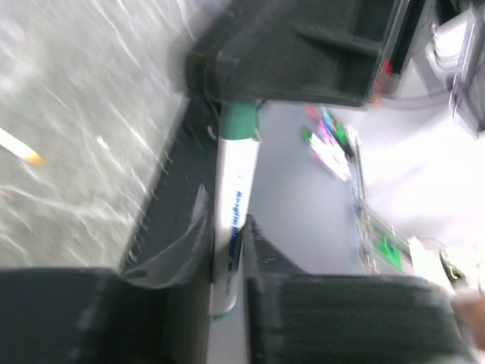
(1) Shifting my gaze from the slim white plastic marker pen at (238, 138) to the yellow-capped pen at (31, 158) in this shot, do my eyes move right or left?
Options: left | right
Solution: left
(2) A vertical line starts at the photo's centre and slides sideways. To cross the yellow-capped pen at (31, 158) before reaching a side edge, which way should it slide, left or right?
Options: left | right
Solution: left
